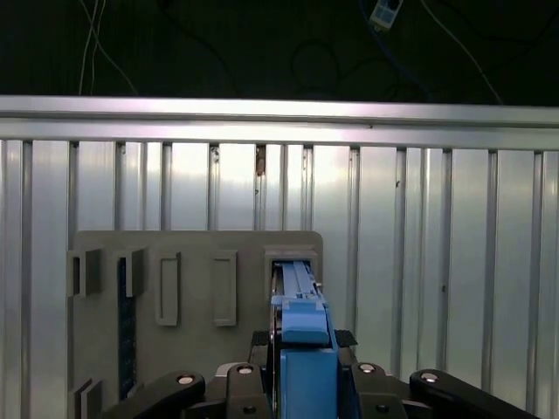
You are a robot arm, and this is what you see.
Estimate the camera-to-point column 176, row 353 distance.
28.4 cm
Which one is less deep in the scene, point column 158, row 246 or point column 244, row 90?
point column 158, row 246
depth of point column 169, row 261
27.6 cm
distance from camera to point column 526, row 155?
29.0 cm
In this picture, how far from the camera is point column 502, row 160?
29.0 cm
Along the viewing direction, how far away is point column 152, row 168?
29.1 cm
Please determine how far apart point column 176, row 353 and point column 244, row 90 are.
94.7 cm
